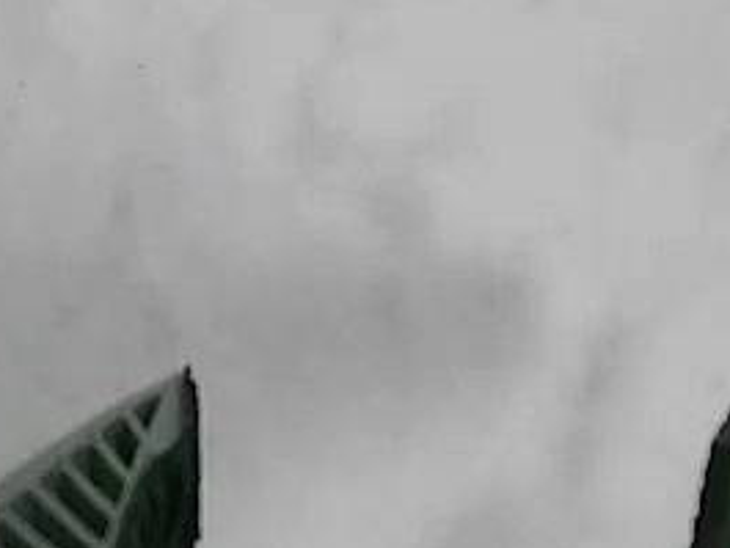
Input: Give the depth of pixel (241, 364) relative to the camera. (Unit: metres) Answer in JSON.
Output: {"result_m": 0.140}
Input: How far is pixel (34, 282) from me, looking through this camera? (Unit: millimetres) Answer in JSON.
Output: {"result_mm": 140}
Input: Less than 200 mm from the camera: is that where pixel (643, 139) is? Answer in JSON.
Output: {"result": true}
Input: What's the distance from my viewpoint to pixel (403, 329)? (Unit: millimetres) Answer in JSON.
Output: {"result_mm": 139}
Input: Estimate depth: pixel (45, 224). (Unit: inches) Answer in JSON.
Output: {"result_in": 5.5}
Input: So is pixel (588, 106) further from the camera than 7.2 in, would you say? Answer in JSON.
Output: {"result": false}
